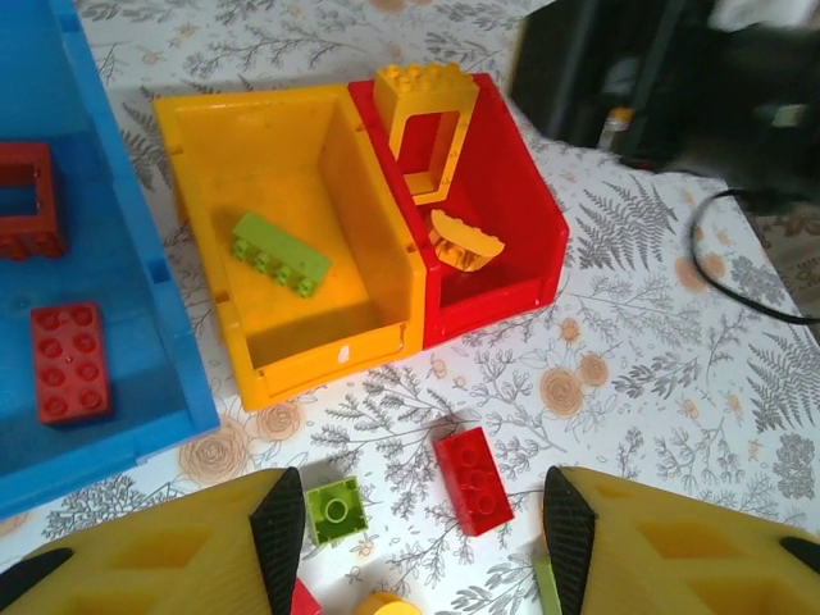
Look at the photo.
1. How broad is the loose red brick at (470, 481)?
3.6cm
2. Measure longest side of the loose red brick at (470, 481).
6.5cm
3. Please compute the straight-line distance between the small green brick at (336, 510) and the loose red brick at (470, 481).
9.0cm
